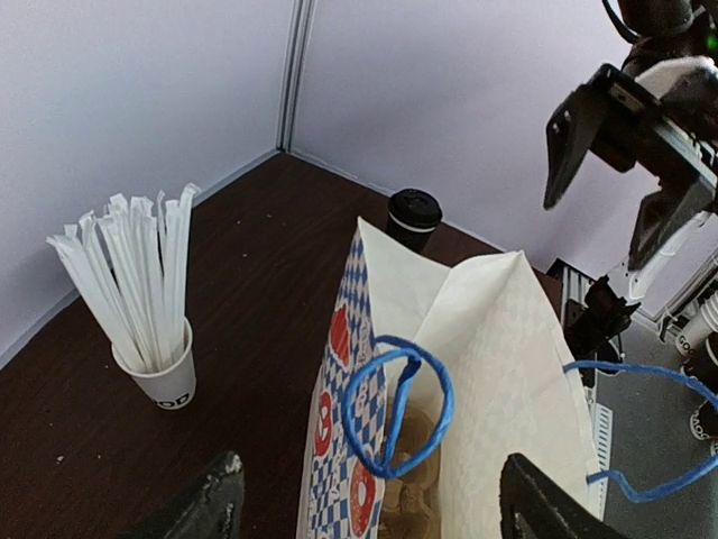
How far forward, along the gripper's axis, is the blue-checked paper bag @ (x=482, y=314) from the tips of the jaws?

22.0 centimeters in the pointing direction.

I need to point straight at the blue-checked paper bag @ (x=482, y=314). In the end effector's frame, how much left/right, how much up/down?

The sideways and vertical offset from the gripper's axis to the blue-checked paper bag @ (x=482, y=314) is 9.7 centimeters right and 7.3 centimeters down.

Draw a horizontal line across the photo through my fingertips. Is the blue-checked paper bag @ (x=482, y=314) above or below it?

The blue-checked paper bag @ (x=482, y=314) appears above the fingertips in the photo.

